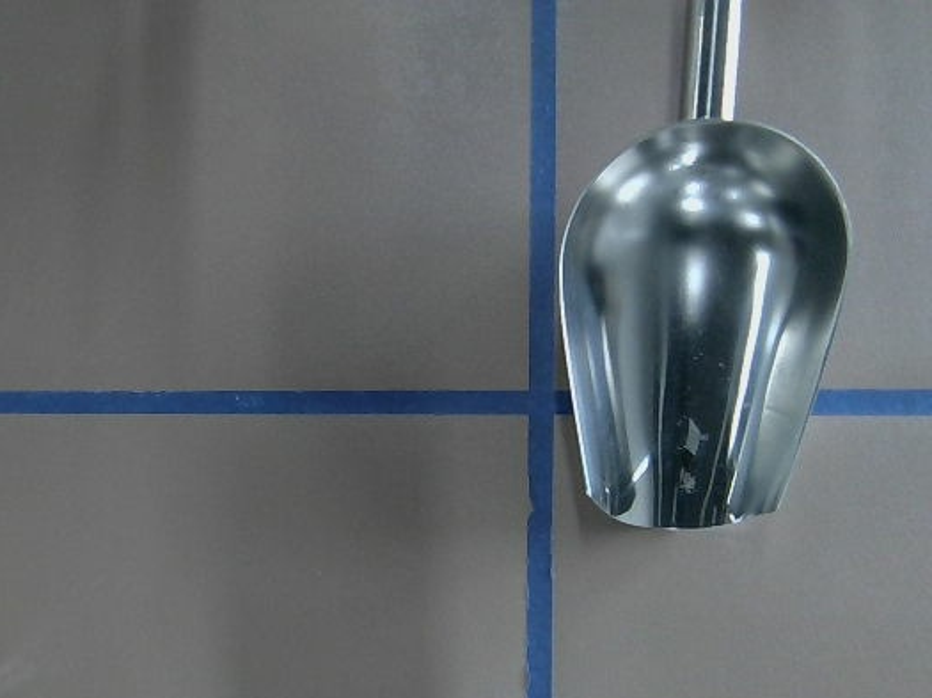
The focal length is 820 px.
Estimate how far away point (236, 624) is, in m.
0.35
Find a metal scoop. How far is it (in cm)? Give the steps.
Position in the image: (702, 320)
Endpoints: (561, 242), (843, 289)
Size in pixels = √((843 - 561)² + (289 - 242)²) = 286 px
True size ≈ 9.8 cm
Depth = focal length × true size / size in pixels = 820 × 9.8 / 286 = 28.1 cm
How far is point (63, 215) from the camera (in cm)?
36.6
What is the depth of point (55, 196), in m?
0.37
